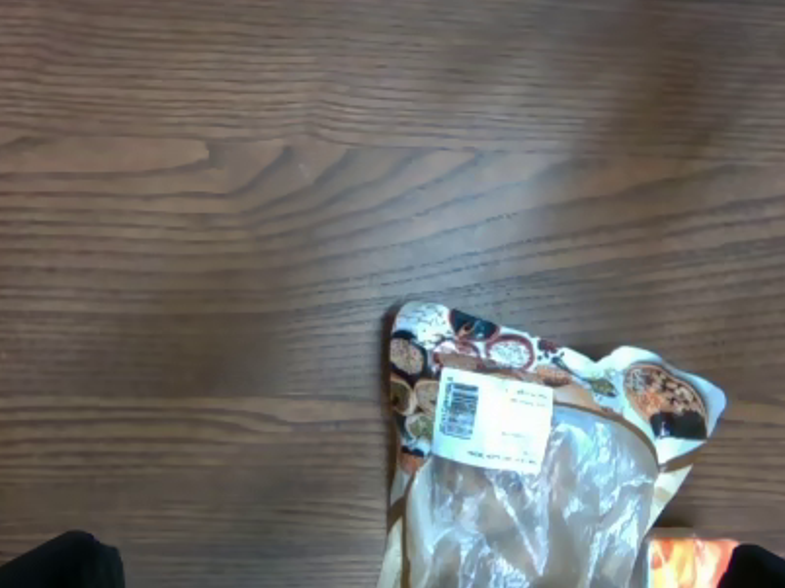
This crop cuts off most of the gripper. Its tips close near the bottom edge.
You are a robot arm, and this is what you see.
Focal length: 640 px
jaw tip to the white barcode label at (493, 417) distance ... 17.9 cm
depth reading for the snack bag at (543, 432) ... 27.1 cm
sideways alignment to the snack bag at (543, 432) ... 5.5 cm to the right
